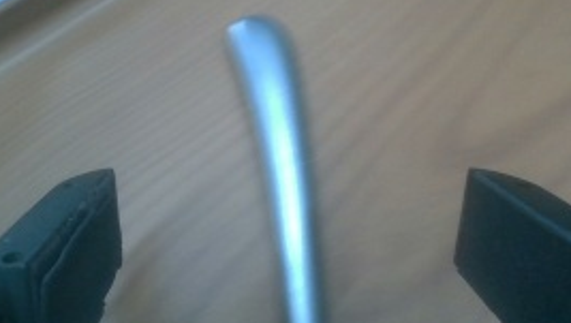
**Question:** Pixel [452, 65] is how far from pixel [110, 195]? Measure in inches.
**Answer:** About 4.8 inches, straight-line.

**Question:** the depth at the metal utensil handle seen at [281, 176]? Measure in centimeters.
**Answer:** The camera is 13.6 centimeters from the metal utensil handle seen at [281, 176].

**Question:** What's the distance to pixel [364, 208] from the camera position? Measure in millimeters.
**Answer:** Approximately 137 millimeters.

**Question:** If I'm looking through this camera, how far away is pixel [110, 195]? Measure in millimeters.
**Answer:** Approximately 88 millimeters.

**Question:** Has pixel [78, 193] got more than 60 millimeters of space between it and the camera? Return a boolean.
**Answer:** True

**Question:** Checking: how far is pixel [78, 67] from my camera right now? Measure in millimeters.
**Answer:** It's roughly 139 millimeters from the lens.

